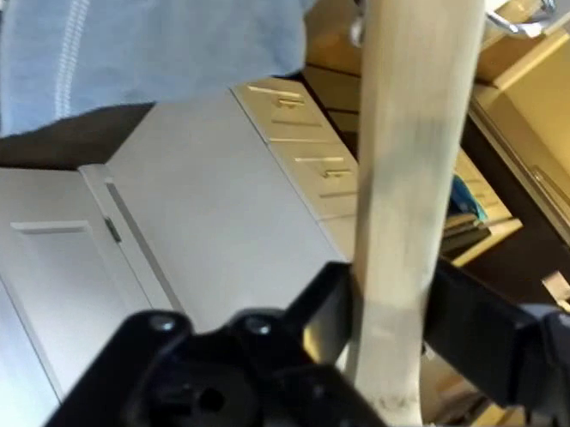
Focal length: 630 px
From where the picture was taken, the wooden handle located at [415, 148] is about 0.13 m away.
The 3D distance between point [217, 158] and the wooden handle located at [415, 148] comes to 1.99 m.
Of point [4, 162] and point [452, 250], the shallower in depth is point [4, 162].
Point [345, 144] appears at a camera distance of 2.39 m.
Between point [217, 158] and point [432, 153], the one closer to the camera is point [432, 153].
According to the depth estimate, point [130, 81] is 0.61 m from the camera.
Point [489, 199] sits 3.21 m from the camera.
